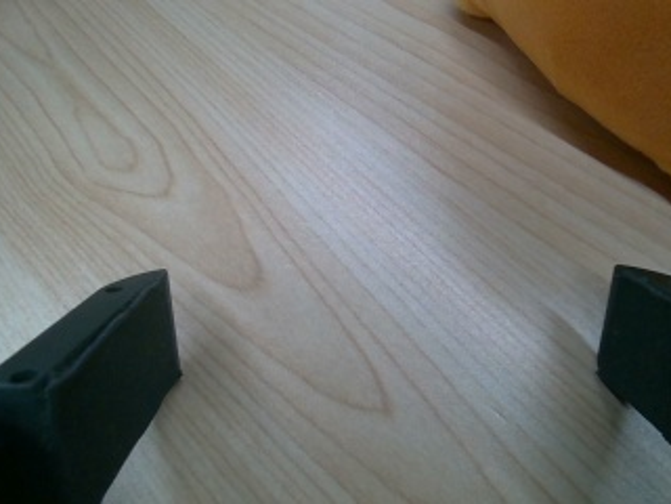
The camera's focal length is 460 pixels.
**From this vantage point, how far off is the point at (103, 133), in mm?**
130mm

**The point at (103, 133) and the point at (405, 313): distance, in mm?**
98mm

**How far is the point at (267, 59) from where the picture was taken, in mm?**
143mm

**How far back from the lens is the point at (405, 313), in mm?**
104mm

**Distance from camera: which is greater, the point at (474, 169) or the point at (565, 402)?**
the point at (474, 169)

**In this picture, how far from the camera is the point at (474, 330), in mm?**
102mm

**In this picture, how far from the camera is the point at (663, 200), in mm?**
116mm

